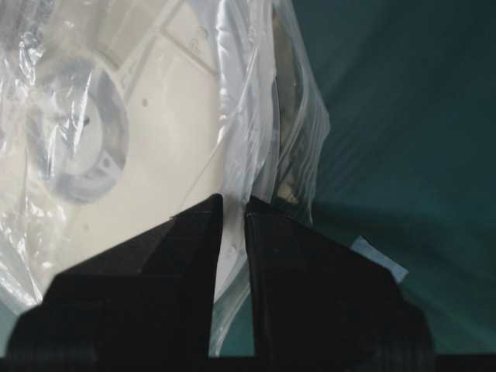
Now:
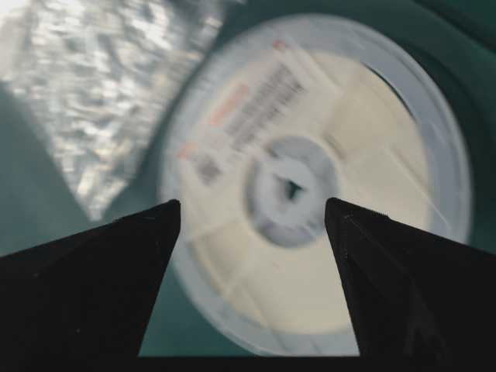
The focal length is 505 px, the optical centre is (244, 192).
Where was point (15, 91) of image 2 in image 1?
out of view
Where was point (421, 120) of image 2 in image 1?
out of view
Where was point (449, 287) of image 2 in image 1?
on the gripper
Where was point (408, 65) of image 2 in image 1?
out of view
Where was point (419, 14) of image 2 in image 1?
out of view
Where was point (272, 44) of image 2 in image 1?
out of view
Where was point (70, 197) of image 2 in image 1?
out of view
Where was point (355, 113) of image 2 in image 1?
out of view
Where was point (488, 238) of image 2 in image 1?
out of view
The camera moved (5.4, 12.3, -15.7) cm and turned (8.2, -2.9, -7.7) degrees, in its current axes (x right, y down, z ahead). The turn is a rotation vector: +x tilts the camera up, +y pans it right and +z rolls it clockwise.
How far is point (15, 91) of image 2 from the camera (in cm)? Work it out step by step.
Match in image 1: out of view, so can't triangulate
Depth by eye ≈ 39.4 cm
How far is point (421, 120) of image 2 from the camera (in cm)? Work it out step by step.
Match in image 1: out of view, so can't triangulate
Depth by eye ≈ 22.4 cm
